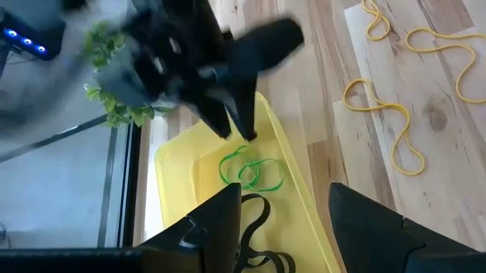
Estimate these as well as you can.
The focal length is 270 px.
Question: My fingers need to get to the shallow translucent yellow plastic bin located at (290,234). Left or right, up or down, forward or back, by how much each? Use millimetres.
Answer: The fingertips need to go 20 millimetres right, 157 millimetres down and 182 millimetres forward.

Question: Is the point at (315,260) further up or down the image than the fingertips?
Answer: The point at (315,260) is further down in the image.

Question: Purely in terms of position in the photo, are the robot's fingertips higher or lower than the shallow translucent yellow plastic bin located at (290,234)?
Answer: The robot's fingertips are higher in the photo.

